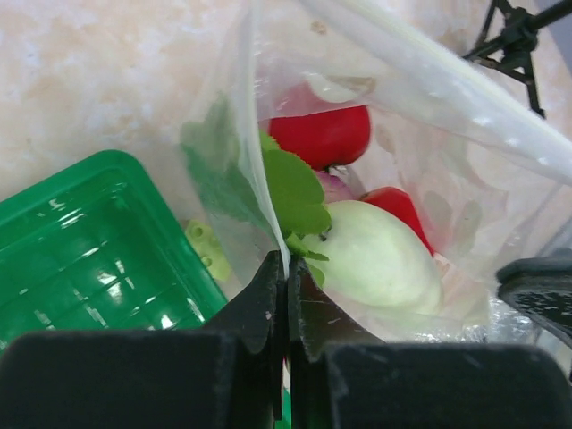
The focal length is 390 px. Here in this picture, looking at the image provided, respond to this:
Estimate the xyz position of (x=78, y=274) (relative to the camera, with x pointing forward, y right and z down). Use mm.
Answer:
(266, -144, 42)

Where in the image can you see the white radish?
(374, 259)

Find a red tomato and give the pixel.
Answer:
(327, 134)

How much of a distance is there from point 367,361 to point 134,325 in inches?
11.01

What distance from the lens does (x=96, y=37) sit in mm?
281

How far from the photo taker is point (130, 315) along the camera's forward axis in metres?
0.277

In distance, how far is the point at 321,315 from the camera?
3.42 inches

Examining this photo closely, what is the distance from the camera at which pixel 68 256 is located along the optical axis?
26.4 centimetres

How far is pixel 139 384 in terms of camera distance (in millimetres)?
31

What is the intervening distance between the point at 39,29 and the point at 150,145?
0.107 m

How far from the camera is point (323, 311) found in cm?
9.0

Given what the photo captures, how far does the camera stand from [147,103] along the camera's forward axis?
0.291m

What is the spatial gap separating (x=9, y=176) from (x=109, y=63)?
106 mm

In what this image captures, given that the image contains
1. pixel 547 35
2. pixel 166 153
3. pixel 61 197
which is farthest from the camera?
pixel 547 35

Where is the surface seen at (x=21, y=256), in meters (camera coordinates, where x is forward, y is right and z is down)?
(0.254, -0.176, 0.028)

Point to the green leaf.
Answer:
(293,189)

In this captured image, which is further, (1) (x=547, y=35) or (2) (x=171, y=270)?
(1) (x=547, y=35)

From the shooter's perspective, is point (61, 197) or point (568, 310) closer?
point (568, 310)

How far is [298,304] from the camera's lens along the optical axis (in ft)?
0.306

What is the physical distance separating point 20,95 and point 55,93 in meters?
0.022
